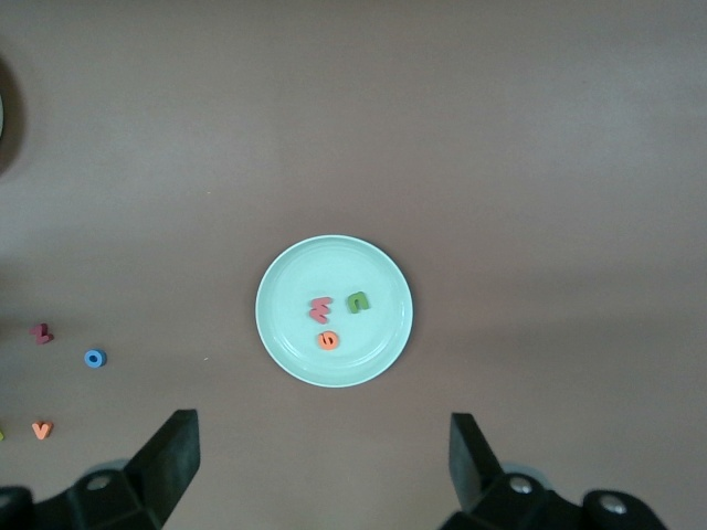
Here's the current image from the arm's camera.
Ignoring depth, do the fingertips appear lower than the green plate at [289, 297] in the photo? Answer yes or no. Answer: yes
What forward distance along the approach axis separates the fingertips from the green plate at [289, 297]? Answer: around 39.0 cm
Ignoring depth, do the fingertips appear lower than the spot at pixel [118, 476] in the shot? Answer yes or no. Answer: no
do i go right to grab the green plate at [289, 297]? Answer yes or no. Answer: no
